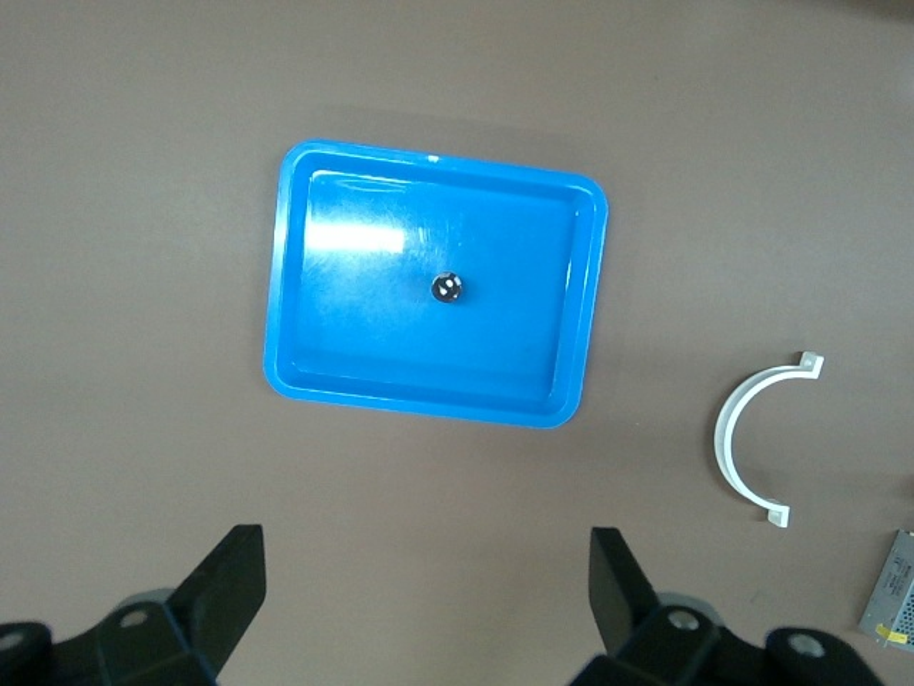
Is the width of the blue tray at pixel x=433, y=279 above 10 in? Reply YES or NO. YES.
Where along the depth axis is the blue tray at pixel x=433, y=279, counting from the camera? 21.6 in.
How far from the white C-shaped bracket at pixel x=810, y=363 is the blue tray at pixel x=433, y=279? 16.6 in.
